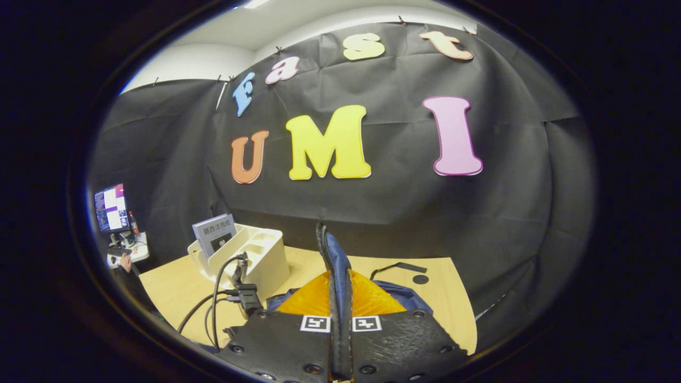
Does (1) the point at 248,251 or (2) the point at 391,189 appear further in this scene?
(2) the point at 391,189

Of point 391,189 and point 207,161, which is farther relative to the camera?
point 207,161

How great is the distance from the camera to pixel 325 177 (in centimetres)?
64.0

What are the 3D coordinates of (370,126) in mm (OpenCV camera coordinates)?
(112, -316, 530)

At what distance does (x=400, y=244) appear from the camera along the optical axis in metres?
0.60

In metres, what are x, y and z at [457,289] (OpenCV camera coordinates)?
(0.378, 0.289, 0.393)

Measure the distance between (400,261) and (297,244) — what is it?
1.517 ft

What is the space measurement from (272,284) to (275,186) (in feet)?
1.59

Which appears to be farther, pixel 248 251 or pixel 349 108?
pixel 349 108

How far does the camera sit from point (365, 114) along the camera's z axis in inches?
20.72

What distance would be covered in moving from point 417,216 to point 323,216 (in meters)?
0.35

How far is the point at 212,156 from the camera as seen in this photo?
947 millimetres

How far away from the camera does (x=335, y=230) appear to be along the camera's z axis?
66.6 cm

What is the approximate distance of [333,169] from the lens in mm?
621

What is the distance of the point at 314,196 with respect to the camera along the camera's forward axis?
2.209 ft

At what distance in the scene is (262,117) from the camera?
0.73m

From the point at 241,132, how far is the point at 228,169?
0.872ft
